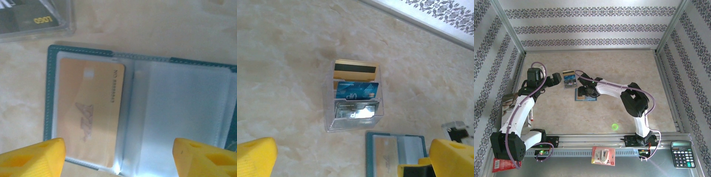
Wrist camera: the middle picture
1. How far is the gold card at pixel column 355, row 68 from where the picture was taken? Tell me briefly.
Estimated at 28.6 centimeters.
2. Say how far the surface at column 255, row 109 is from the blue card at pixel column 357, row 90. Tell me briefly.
About 17.5 centimeters.
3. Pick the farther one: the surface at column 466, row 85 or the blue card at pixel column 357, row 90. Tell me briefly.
The surface at column 466, row 85 is further.
